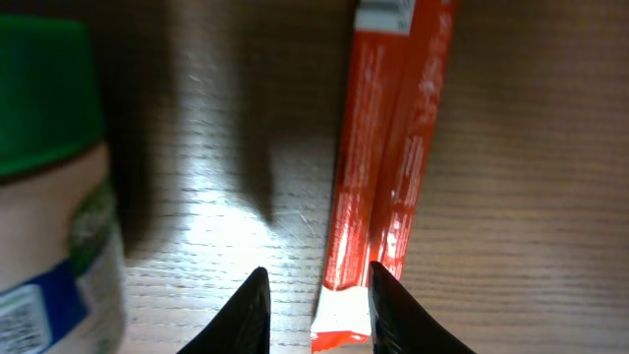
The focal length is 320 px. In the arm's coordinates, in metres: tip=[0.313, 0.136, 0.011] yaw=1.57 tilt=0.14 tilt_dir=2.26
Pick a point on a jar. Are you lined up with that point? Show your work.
Jar: pixel (62, 304)
Where the gripper would land: (304, 250)
Error right in the picture ≈ -0.051 m
Error up in the picture ≈ 0.021 m (as if seen from straight overhead; perspective puts the point's pixel below the landing spot)
Picture right, in the arm's axes = (cos(yaw), sin(yaw)) = (cos(1.57), sin(1.57)) = (0.001, 1.000)
Picture up, in the arm's axes = (-sin(yaw), cos(yaw)) = (-1.000, 0.001)
Move = error right × picture right + error up × picture up = -0.051 × (0.001, 1.000) + 0.021 × (-1.000, 0.001) = (-0.021, -0.051) m
Target = tip + move = (0.313, 0.136) + (-0.021, -0.051) = (0.292, 0.085) m
Distance to move = √((-0.021)² + (-0.051)²) = 0.055 m
Lined up (within 0.02 m)? 0.055 ≥ 0.02, so no
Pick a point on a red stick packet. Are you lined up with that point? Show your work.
Red stick packet: pixel (403, 32)
Where the gripper would land: (304, 250)
Error right in the picture ≈ 0.024 m
Error up in the picture ≈ 0.072 m
Picture right, in the arm's axes = (cos(yaw), sin(yaw)) = (cos(1.57), sin(1.57)) = (0.001, 1.000)
Picture up, in the arm's axes = (-sin(yaw), cos(yaw)) = (-1.000, 0.001)
Move = error right × picture right + error up × picture up = 0.024 × (0.001, 1.000) + 0.072 × (-1.000, 0.001) = (-0.072, 0.024) m
Target = tip + move = (0.313, 0.136) + (-0.072, 0.024) = (0.241, 0.160) m
Distance to move = √((-0.072)² + 0.024²) = 0.076 m
Lined up (within 0.02 m)? 0.076 ≥ 0.02, so no
